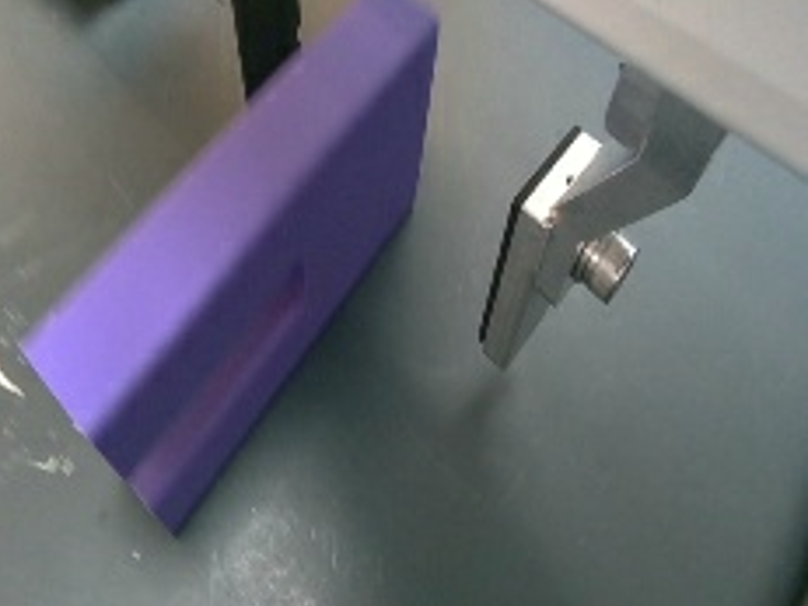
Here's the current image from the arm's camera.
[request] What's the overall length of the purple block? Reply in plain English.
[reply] In real life, the purple block is about 3.8 in long.
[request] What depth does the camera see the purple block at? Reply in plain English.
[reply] Seen from the camera, the purple block lies at a depth of 3.8 in.
